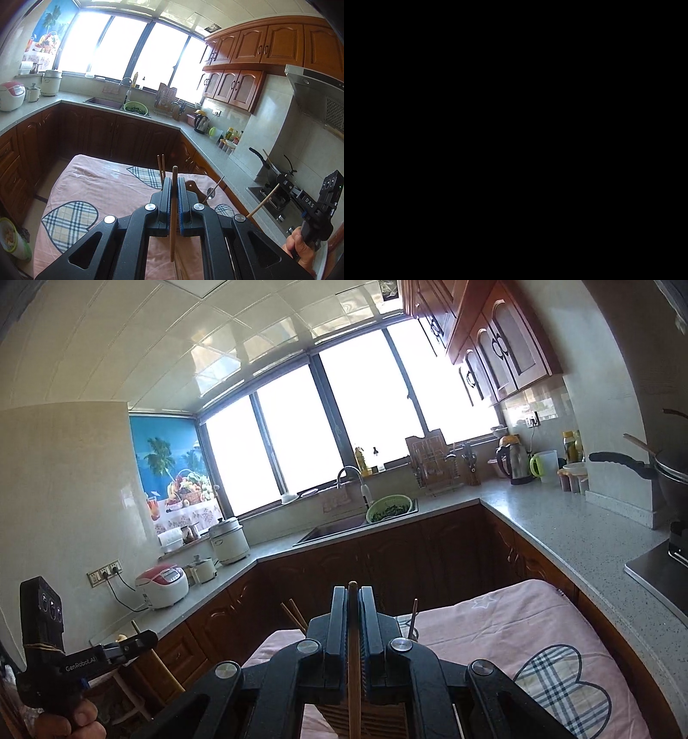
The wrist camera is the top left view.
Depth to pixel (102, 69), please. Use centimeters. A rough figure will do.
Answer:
155
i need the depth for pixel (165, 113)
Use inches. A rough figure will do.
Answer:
80
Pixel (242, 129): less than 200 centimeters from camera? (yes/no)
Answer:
Yes.
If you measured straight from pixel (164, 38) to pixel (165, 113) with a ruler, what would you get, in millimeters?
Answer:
1262
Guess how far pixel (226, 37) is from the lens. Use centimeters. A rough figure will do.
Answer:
132
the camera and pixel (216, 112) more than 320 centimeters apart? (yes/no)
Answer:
No.
